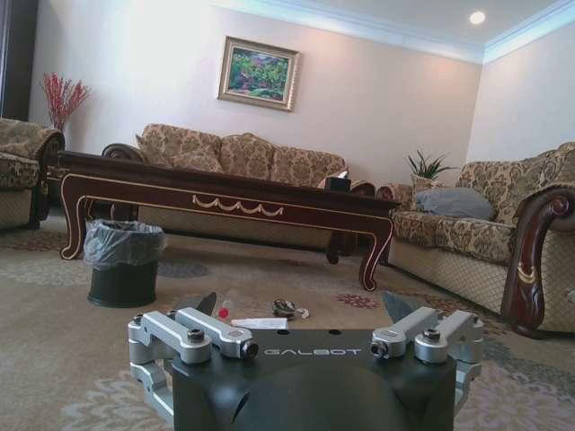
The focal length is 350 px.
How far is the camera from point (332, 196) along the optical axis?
71.03 inches

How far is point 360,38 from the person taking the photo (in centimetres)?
388.3

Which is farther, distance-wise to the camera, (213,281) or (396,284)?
(396,284)

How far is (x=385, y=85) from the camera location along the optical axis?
396.6cm

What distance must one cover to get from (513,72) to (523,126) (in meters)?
0.662

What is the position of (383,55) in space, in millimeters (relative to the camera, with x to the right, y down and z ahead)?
(1126, -1827, 3934)

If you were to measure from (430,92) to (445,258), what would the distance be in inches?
106.72

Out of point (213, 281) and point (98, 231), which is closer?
point (98, 231)

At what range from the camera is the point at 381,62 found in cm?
393.7

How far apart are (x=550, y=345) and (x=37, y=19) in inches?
184.04

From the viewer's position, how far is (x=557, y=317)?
142.9cm

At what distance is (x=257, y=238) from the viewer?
2.951 m

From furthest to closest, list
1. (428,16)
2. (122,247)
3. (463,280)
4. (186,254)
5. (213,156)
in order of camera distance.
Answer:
(428,16) > (213,156) > (186,254) > (463,280) > (122,247)

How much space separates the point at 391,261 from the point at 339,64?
92.40 inches

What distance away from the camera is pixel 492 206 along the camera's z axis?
2391 mm

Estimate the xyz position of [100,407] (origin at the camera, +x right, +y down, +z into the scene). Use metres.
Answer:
(-0.348, 0.362, 0.665)

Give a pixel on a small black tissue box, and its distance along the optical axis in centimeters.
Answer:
(337,182), 196.6 centimeters

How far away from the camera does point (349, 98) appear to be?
3915mm
